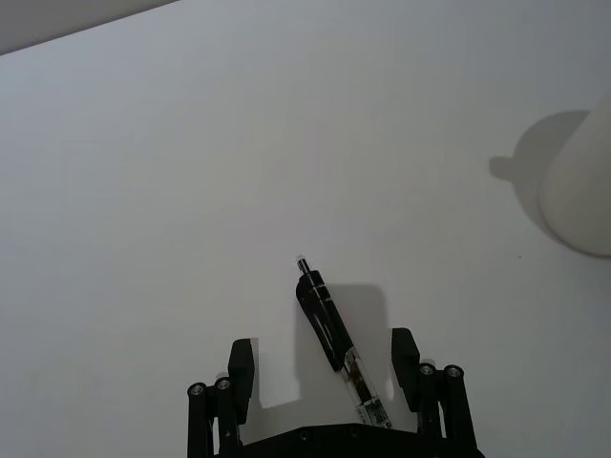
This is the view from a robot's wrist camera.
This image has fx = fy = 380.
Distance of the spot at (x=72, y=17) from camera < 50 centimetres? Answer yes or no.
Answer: yes
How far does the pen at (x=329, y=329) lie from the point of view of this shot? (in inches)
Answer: Close to 6.7 inches.
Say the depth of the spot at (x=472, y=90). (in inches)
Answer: It's about 9.3 inches away.
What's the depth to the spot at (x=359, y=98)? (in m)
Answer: Approximately 0.234 metres.
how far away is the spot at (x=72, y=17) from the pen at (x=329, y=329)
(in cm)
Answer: About 27.0 centimetres.
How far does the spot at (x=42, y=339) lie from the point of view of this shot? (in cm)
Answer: The spot at (x=42, y=339) sits about 18.9 centimetres away.
